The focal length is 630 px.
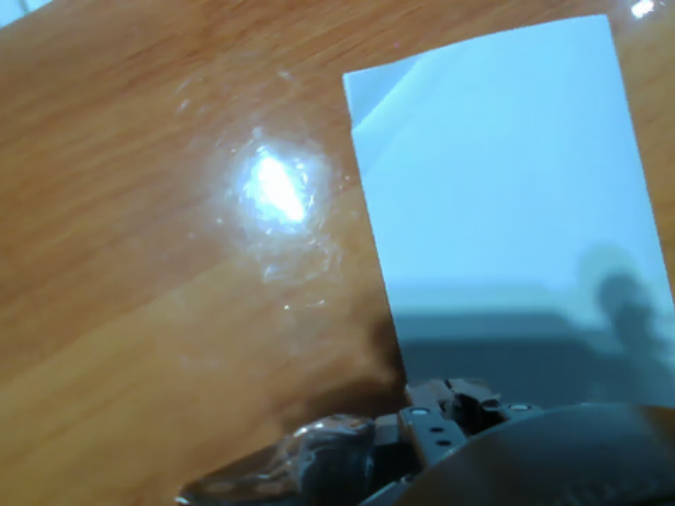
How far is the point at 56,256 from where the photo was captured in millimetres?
338

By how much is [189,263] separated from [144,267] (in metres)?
0.024

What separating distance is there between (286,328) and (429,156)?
12.0 cm

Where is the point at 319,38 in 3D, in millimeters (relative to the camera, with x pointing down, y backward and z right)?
(-115, -344, -9)

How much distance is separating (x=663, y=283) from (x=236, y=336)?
0.759 ft

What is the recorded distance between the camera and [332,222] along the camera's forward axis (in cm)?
34.2

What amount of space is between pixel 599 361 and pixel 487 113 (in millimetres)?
147

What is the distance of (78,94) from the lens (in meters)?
0.340

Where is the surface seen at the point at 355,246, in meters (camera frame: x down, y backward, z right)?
(-0.003, -0.342, 0.009)

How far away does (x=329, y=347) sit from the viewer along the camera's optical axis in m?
0.341

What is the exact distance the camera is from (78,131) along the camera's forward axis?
33.9 centimetres

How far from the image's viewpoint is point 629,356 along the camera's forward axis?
0.345 metres

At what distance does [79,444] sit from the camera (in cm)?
33.6

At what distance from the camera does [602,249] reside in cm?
34.5

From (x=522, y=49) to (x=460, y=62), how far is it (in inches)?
1.34

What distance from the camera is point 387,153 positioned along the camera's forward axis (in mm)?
343

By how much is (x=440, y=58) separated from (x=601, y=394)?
0.201 meters

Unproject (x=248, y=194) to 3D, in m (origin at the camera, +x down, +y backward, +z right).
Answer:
(-0.031, -0.341, -0.048)
